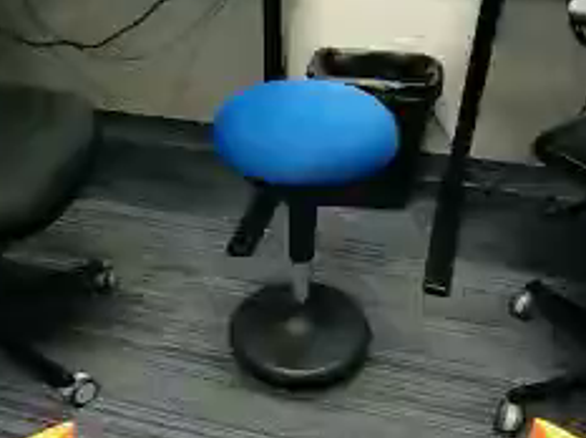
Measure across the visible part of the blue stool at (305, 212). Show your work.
Real size: about 59.8 cm
Edge pixels: (305, 81), (305, 386)
Size in pixels = 386 - 81 = 305 px
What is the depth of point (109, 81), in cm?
211.6
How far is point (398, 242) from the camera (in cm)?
173.2
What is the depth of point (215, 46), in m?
1.928
